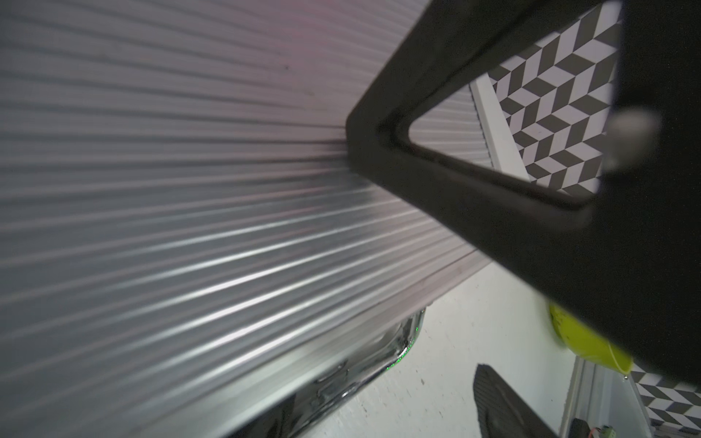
<question>distance from the spot at pixel <560, 86> to the spot at pixel <486, 296>? In cm, please. Answer in a sentence.</question>
<answer>The segment joining the spot at pixel <560, 86> and the spot at pixel <486, 296> has a length of 30.6 centimetres.</answer>
<question>What's the camera depth reading for the spot at pixel <353, 389>? In cm, please. Answer in a sentence.</question>
<answer>The picture puts the spot at pixel <353, 389> at a depth of 12.9 centimetres.</answer>
<question>Please tell me the depth of the spot at pixel <528, 168> as seen from the camera. In cm, please. Answer in a sentence.</question>
<answer>Measured from the camera, the spot at pixel <528, 168> is 38.8 centimetres away.</answer>
<question>What is the direct line distance between the spot at pixel <336, 19> and the spot at pixel <261, 91>? In cm, please. Answer in a sentence.</question>
<answer>Measured in 3D, the distance from the spot at pixel <336, 19> to the spot at pixel <261, 91> is 4.3 centimetres.</answer>
<question>How much distance separates the camera from the spot at pixel <336, 19>? In cm, please. Answer in a sentence.</question>
<answer>In this image, the depth of the spot at pixel <336, 19> is roughly 8.6 centimetres.</answer>
